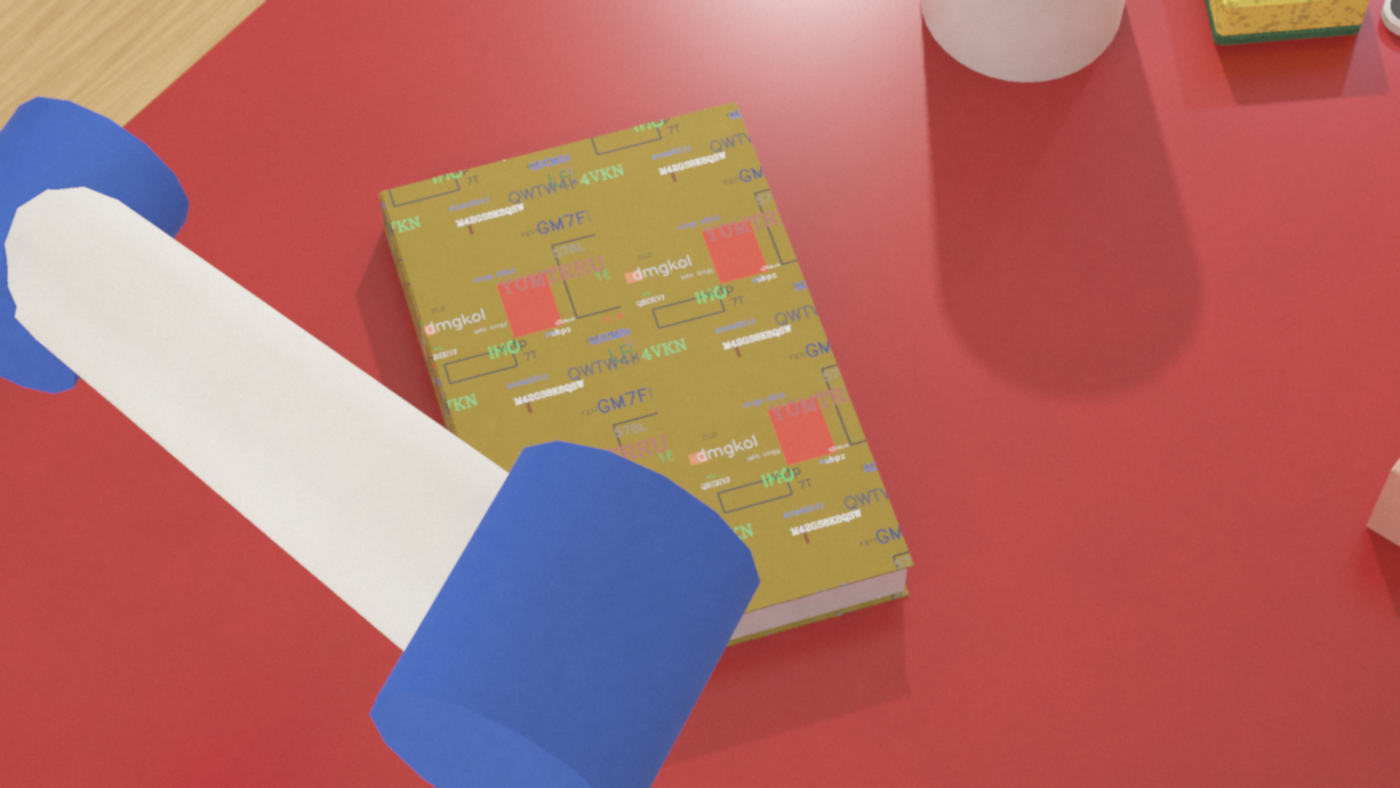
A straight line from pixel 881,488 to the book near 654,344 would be 10.4 cm long.
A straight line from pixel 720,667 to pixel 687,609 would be 48.5 cm long.
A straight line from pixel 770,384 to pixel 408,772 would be 19.8 cm long.
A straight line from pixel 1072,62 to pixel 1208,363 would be 14.3 cm long.
